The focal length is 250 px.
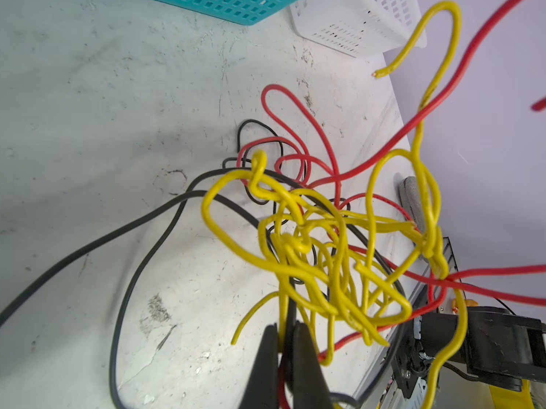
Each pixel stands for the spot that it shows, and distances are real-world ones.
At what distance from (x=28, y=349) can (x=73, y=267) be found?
3.9cm

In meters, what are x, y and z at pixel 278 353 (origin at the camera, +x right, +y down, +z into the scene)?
(0.002, 0.044, 0.079)

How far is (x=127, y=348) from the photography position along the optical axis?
6.17 inches

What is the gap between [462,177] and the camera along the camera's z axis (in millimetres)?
562

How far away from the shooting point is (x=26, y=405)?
12.8 cm

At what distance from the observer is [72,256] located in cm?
14.8

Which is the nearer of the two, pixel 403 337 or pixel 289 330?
pixel 289 330

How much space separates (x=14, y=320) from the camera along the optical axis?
0.130 metres

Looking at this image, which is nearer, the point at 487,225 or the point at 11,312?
the point at 11,312

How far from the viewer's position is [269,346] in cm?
8.1

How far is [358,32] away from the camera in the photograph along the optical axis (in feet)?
1.091

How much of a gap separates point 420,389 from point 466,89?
0.561 metres

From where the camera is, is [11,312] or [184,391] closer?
[11,312]

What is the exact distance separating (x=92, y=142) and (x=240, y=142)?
0.115m

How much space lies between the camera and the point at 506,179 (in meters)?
0.509

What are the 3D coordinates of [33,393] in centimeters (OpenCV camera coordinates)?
(-11.8, 8.7, 13.0)

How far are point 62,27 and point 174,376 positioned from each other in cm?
22.5

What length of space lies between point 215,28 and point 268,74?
0.068 m

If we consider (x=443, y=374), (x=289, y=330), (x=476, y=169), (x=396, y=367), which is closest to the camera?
(x=289, y=330)

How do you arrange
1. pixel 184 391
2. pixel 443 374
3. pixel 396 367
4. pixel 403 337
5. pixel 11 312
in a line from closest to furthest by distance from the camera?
pixel 11 312
pixel 184 391
pixel 396 367
pixel 403 337
pixel 443 374

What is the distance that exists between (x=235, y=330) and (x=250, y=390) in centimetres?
14.8

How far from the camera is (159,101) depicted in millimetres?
196

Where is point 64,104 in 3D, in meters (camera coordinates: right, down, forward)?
(-0.128, -0.058, 0.158)
